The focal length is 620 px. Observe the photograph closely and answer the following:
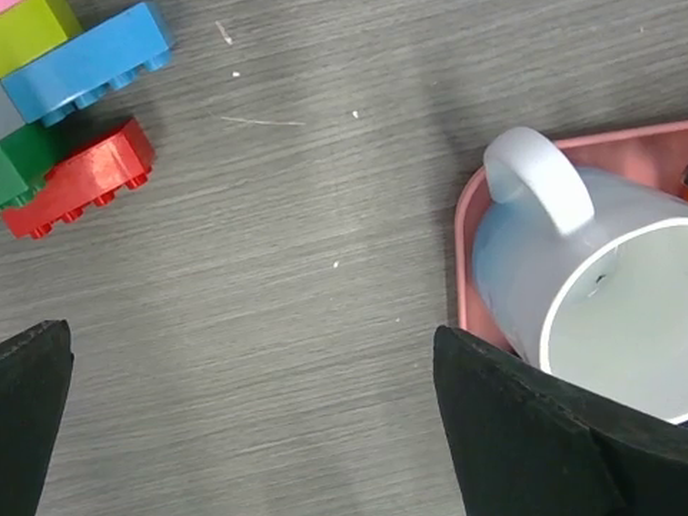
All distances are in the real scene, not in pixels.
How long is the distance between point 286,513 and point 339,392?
0.090 m

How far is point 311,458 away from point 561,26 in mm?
251

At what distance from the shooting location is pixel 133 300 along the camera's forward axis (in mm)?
295

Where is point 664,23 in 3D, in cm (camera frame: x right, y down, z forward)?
(13.8, -10.2, 28.8)

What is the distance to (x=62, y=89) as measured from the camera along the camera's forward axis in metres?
0.224

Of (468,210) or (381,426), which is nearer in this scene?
(468,210)

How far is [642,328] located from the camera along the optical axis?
0.291m

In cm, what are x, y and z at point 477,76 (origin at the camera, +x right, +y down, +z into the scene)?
(5.7, -8.0, 28.3)

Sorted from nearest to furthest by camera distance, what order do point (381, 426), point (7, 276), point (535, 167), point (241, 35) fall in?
point (535, 167), point (241, 35), point (7, 276), point (381, 426)

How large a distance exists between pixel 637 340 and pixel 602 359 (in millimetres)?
17

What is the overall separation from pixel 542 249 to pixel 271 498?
219 millimetres

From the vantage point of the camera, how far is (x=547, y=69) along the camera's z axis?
28.7cm

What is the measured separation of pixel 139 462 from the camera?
13.12 inches

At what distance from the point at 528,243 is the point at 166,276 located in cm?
16.3

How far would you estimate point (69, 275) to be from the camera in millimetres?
284

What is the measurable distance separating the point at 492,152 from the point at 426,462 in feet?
0.661

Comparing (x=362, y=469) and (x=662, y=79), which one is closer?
(x=662, y=79)

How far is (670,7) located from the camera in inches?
11.26

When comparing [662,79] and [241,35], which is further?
[662,79]

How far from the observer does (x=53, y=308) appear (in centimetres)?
28.9

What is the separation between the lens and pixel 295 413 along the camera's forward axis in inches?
13.23

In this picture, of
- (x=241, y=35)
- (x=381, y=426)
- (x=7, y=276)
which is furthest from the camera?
(x=381, y=426)

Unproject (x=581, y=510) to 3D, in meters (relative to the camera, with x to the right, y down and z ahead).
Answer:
(0.030, 0.033, 0.085)
